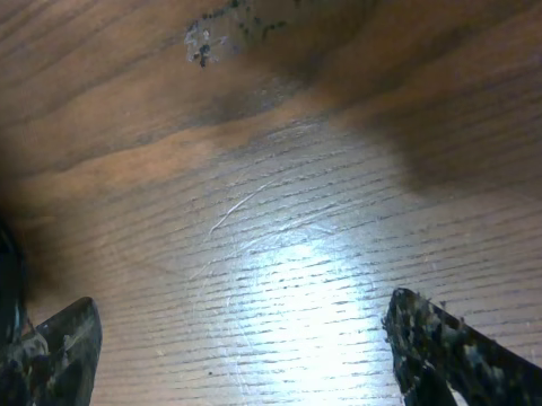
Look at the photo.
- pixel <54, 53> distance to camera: 14.7 centimetres
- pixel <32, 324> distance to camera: 19.7 centimetres
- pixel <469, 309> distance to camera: 14.1 centimetres
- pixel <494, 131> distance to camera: 12.3 centimetres
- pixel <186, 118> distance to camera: 14.3 centimetres
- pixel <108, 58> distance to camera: 14.2 centimetres
